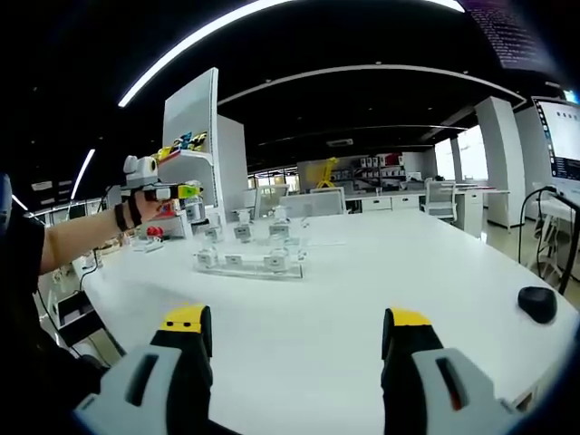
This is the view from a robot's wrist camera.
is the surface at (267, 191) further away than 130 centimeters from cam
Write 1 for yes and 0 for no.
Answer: 1
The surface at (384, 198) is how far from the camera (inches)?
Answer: 90.1 inches.
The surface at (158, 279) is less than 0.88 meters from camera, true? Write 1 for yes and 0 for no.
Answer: 1
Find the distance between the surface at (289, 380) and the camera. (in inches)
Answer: 6.0 inches.
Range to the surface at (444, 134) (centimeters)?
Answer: 427.8 centimeters.
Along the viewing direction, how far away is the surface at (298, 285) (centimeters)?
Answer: 38.5 centimeters.
